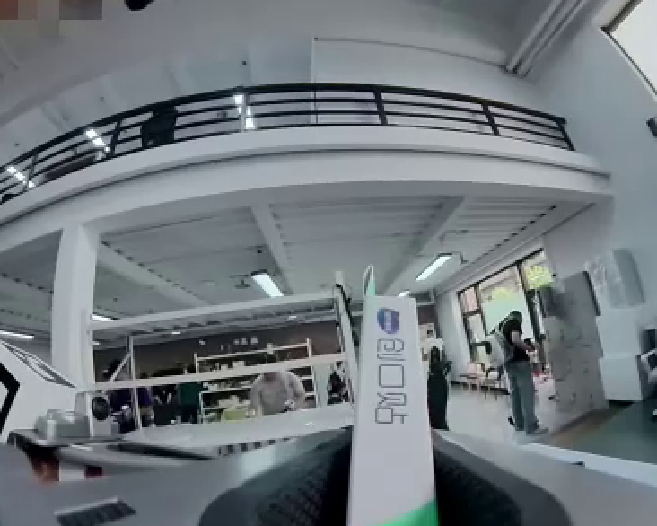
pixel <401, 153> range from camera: 7 feet
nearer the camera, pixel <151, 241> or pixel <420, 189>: pixel <420, 189>
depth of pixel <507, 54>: 11 feet
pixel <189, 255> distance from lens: 11 feet
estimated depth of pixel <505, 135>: 9 feet
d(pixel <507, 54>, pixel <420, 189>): 12 feet
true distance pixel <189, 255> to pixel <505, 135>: 14 feet
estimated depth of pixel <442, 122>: 9 feet
